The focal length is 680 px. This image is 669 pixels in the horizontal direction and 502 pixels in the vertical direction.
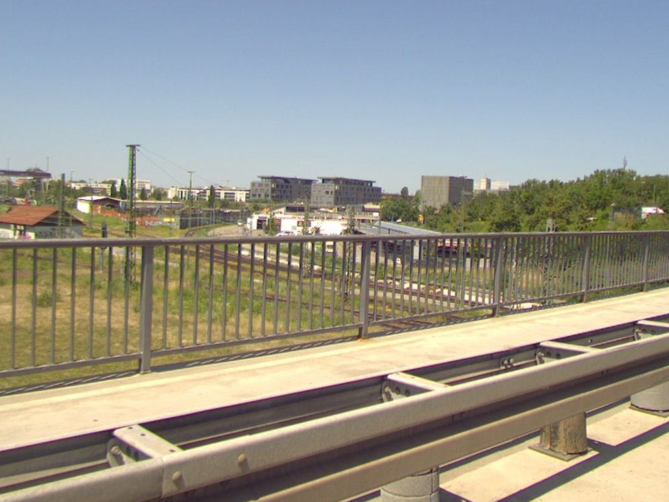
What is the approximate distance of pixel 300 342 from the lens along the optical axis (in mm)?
46385

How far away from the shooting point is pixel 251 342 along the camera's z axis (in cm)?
4619

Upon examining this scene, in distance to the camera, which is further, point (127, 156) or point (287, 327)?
point (127, 156)

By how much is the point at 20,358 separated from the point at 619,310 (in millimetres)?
37057

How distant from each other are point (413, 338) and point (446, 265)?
39942 millimetres

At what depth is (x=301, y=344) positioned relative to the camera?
1791 inches

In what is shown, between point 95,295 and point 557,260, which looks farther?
point 95,295

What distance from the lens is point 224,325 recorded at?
165 ft

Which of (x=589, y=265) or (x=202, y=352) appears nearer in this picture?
(x=589, y=265)

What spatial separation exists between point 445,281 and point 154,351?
36.7 metres

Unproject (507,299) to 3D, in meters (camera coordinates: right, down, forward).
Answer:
(2.13, 0.58, 8.51)

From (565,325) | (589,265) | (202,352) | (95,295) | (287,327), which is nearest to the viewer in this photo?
(565,325)

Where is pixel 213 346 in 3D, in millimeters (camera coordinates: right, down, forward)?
(-7825, 5898, 44119)

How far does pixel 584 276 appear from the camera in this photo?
32.8 feet

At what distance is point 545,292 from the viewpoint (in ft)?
30.0

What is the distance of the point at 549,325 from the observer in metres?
7.78

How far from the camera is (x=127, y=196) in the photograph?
65845mm

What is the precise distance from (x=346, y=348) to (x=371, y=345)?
2428 millimetres

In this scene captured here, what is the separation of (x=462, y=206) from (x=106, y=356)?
37.0 metres

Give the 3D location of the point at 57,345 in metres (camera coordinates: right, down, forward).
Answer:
(-17.26, 5.66, 42.28)

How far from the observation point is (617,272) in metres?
10.8

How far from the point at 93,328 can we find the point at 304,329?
15.0 metres

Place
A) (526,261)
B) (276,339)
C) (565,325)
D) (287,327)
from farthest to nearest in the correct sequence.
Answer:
(287,327) → (276,339) → (526,261) → (565,325)
